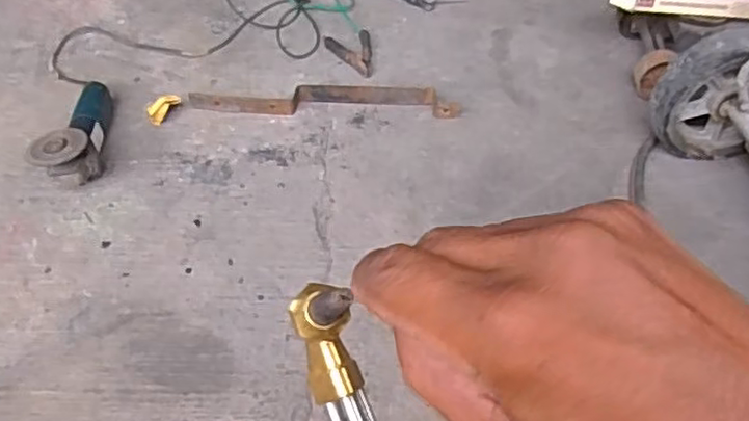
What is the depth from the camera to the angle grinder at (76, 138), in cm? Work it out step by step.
Edge pixels: (108, 88), (37, 167)
True size across the line of sight: about 18.4 cm
Size in pixels = sqrt((108 - 37)^2 + (167 - 88)^2) = 106 px
Focal length: about 670 px
Depth = focal length * true size / size in pixels = 670 * 18.4 / 106 = 116.3 cm
